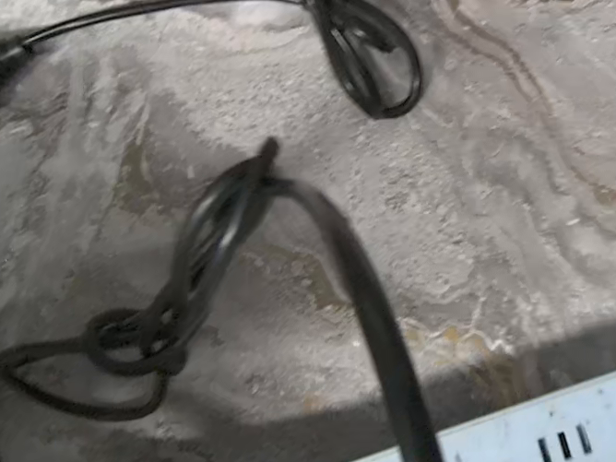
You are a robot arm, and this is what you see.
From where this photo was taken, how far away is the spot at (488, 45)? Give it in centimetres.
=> Depth: 24.5 cm.
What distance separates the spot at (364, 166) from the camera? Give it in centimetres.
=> The camera is 26.0 cm from the spot at (364, 166).
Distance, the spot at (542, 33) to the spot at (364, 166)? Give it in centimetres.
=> It comes to 9.1 cm.
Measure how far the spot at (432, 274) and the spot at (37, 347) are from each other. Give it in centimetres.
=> It comes to 17.2 cm.
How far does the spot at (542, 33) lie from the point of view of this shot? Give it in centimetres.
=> The depth is 23.6 cm.
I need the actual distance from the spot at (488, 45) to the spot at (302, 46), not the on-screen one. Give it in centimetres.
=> ~8.3 cm
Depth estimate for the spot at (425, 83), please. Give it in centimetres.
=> Somewhere near 25.4 cm.
